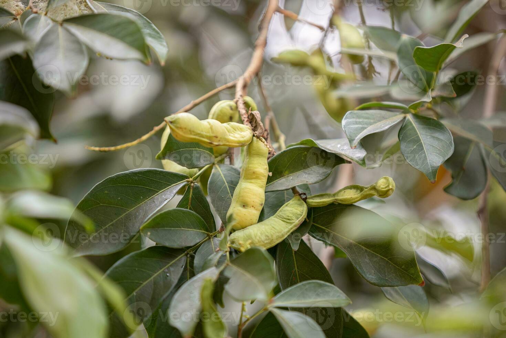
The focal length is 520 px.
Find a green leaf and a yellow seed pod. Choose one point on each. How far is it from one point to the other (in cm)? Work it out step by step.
Green leaf: pixel (121, 208), depth ≈ 47.6 cm
Yellow seed pod: pixel (250, 186), depth ≈ 46.2 cm
Offset in the image plane ≈ 12.0 cm
Depth offset = 47.6 − 46.2 = 1.4 cm
Distance = √(offset in the image plane² + depth offset²) = √(12.0² + 1.4²) = 12.1 cm
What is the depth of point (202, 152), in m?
0.511
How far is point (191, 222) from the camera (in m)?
0.460
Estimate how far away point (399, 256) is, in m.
0.473
